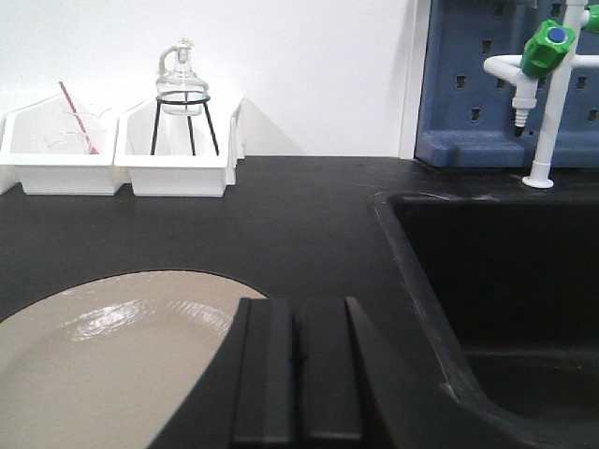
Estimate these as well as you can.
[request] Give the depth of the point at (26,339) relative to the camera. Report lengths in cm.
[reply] 32.8 cm.
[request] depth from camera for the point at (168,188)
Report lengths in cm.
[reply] 67.2 cm.
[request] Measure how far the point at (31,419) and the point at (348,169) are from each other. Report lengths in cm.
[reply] 60.5 cm.
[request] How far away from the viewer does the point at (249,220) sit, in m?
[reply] 0.607 m.
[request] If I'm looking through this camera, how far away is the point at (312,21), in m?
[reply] 0.786 m.
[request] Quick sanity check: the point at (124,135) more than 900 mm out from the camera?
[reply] No.
